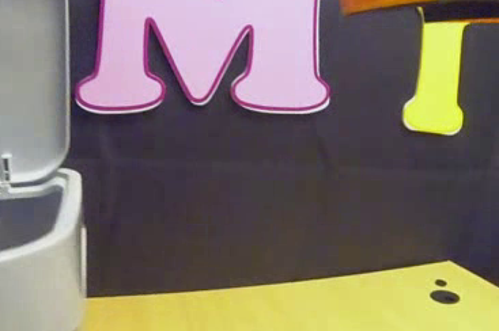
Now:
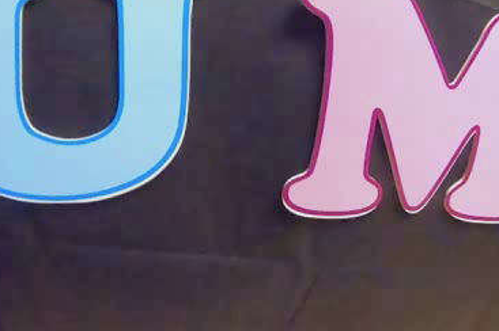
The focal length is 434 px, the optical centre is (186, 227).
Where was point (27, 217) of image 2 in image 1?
out of view
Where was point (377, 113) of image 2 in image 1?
[149, 21]
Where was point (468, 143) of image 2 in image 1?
[243, 40]
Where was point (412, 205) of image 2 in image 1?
[198, 97]
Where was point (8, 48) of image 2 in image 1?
out of view
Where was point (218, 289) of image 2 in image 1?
hidden
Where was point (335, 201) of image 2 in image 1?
[122, 97]
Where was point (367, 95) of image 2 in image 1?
[140, 9]
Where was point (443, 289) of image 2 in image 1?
[256, 186]
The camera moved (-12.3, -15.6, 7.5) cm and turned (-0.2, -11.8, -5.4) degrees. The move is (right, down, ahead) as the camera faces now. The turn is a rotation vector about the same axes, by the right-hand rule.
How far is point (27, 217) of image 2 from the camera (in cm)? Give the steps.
Match in image 1: out of view, so can't triangulate
Estimated depth ≈ 48.8 cm
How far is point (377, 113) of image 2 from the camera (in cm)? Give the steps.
Match in image 1: (149, 21)
Lens distortion: too large to triangulate
Estimated depth ≈ 42.7 cm
